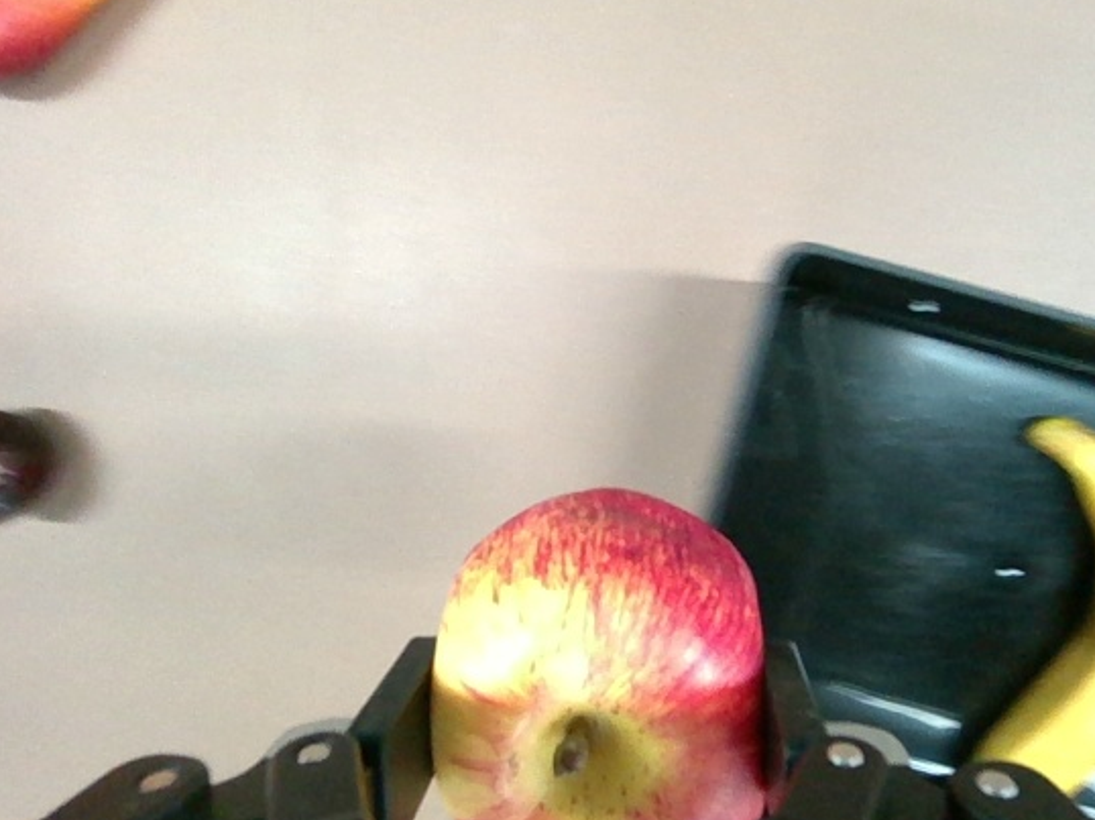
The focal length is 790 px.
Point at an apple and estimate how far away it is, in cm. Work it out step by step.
Location: (599, 674)
Edge pixels: (432, 685), (762, 685)
Apparent size = 762 − 432 = 330 px
True size ≈ 5.9 cm
Distance = focal length × true size / apparent size = 790 × 5.9 / 330 = 14.1 cm
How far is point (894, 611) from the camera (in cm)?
39.7
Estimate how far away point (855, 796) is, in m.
0.10
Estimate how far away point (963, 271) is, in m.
0.38
